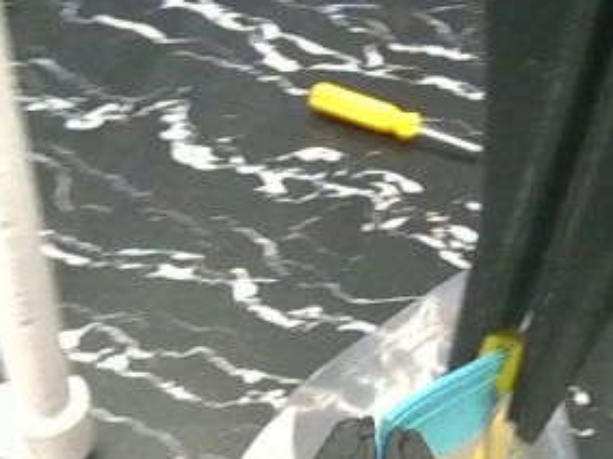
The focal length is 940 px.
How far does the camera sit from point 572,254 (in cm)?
15.4

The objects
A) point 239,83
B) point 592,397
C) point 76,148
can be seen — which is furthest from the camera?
point 239,83

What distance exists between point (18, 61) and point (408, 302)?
0.30m

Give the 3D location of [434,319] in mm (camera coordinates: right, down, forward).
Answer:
(71, 49, 508)

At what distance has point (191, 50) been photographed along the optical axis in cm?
65.2

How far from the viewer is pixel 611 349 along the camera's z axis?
51.0 cm

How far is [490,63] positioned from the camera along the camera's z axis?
0.15m

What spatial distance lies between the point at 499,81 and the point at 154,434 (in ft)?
1.13

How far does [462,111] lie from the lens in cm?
63.5

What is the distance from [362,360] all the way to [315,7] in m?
0.31

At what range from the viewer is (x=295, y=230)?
552 mm

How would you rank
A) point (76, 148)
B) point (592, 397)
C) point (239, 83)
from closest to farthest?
1. point (592, 397)
2. point (76, 148)
3. point (239, 83)

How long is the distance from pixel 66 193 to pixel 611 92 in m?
0.46

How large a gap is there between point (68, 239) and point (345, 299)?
15.7 centimetres

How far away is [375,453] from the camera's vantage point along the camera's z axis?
0.13 metres

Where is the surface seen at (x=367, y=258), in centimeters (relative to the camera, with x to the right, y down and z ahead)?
(3.6, 1.8, 54.2)

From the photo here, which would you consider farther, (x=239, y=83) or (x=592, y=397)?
(x=239, y=83)

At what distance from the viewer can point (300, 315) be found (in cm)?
51.0

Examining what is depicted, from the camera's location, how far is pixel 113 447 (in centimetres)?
44.9

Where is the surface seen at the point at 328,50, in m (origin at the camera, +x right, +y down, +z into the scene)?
(0.017, -0.122, 0.665)

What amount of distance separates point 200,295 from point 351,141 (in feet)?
0.51

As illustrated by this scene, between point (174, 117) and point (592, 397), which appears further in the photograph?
point (174, 117)
